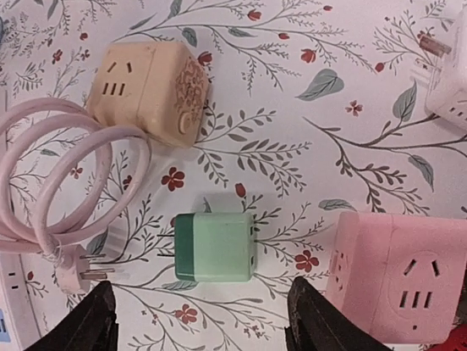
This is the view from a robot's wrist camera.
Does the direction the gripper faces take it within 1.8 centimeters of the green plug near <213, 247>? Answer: no
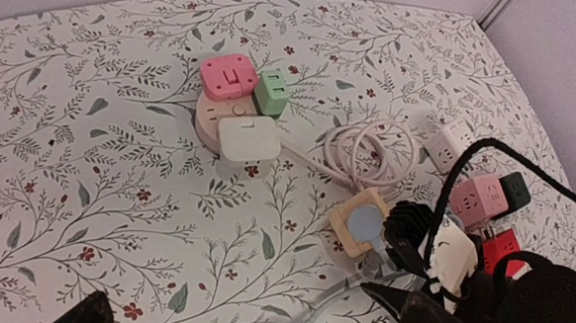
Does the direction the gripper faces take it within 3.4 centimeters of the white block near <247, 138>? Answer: no
